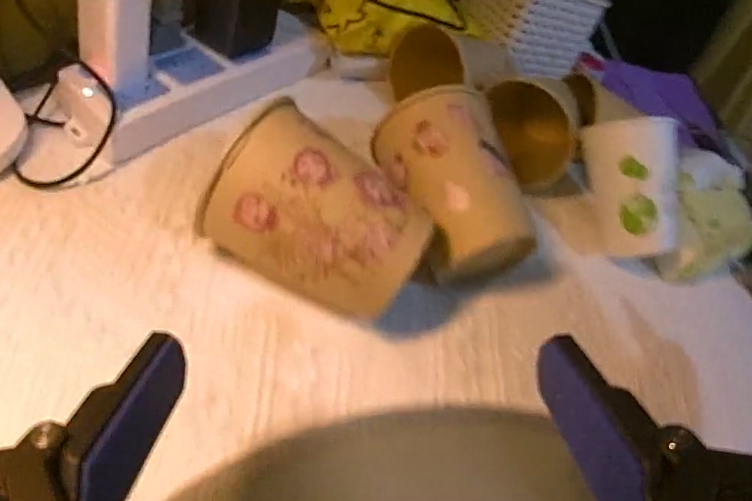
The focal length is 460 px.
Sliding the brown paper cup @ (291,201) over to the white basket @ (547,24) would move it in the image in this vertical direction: up.
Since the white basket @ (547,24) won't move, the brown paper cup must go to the right in the image to meet it.
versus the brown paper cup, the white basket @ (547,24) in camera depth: farther
